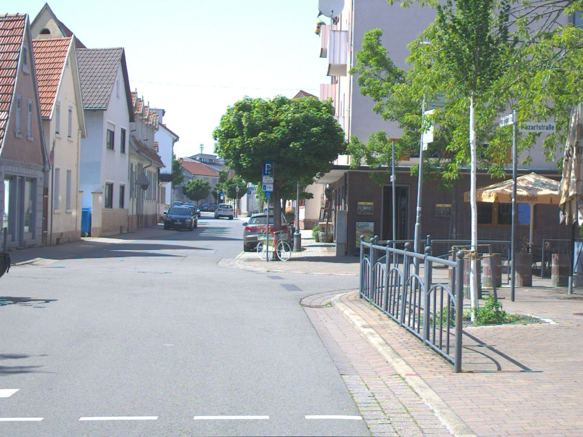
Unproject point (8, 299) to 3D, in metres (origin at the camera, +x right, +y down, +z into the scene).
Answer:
(-4.67, 1.33, 20.62)

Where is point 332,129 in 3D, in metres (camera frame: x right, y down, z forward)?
(1.24, -2.65, 37.27)

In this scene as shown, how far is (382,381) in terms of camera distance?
10669 millimetres

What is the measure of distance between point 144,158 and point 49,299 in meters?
49.3

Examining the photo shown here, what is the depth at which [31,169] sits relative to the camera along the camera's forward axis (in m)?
40.5

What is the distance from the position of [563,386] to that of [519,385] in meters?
0.35

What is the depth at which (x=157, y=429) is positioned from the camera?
8.08 metres

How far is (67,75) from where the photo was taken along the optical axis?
151 ft

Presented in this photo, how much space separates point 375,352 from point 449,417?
4299 mm

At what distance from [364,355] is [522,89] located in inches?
296

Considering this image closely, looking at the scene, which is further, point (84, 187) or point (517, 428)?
point (84, 187)

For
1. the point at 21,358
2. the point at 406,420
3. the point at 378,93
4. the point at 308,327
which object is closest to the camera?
the point at 406,420

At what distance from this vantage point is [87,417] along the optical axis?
8.53 m

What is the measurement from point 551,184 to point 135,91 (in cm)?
3417

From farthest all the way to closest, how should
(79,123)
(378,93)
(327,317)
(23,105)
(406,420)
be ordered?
(79,123) > (23,105) > (378,93) > (327,317) > (406,420)

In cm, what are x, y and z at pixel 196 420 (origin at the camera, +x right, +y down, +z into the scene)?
(-65, 137, 855)

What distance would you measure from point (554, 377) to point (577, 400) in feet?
4.04

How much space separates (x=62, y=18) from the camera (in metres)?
67.5

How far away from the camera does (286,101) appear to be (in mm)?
38225

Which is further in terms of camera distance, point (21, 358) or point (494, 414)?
point (21, 358)

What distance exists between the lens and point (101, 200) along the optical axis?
57400 millimetres

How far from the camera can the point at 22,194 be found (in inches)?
1576

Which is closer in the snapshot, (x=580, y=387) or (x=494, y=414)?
(x=494, y=414)
